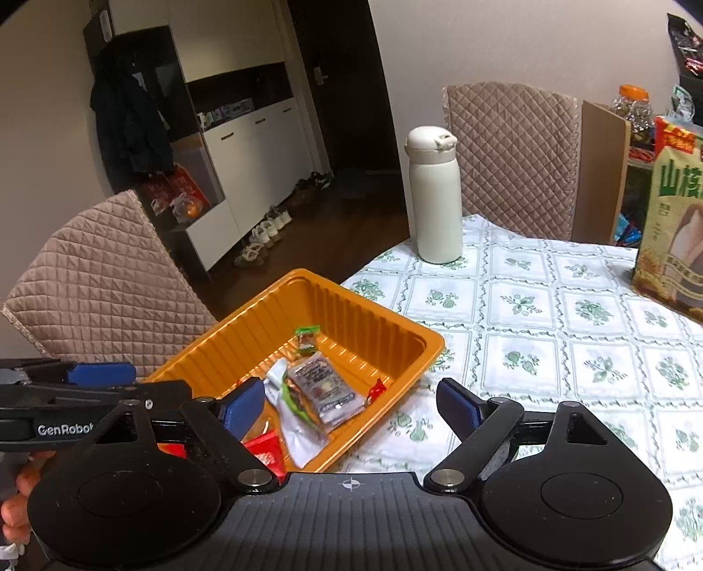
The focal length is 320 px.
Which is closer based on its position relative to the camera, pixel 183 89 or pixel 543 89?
pixel 543 89

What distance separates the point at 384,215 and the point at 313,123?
4.210 feet

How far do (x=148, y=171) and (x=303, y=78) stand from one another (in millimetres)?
1718

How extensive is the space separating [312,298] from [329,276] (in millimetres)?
1414

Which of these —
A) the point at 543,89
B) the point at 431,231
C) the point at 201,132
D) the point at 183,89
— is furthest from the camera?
the point at 201,132

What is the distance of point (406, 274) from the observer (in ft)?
1.464

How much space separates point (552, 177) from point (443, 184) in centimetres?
72.5

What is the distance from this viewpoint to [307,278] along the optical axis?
1.235 feet

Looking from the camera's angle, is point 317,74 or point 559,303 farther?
point 317,74

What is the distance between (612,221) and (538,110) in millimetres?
388

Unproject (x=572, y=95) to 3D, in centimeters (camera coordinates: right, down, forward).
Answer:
(76.6, -72.2, 76.4)

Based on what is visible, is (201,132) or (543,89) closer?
(543,89)

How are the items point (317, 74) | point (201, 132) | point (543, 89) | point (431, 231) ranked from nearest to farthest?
point (431, 231) → point (543, 89) → point (201, 132) → point (317, 74)

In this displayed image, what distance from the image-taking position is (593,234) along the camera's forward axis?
2.768ft

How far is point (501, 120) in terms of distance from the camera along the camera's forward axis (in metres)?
0.800

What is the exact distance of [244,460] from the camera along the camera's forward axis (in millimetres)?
63

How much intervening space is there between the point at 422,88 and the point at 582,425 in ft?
4.120

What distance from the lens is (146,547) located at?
0.033 metres

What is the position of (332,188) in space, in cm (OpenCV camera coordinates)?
(-16.5, -103.4, 281.9)

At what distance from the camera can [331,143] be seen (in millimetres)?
2852

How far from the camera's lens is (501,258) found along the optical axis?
43.0cm

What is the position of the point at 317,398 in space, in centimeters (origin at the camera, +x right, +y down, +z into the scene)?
(-3.1, 8.8, 29.7)

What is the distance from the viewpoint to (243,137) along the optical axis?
6.602ft
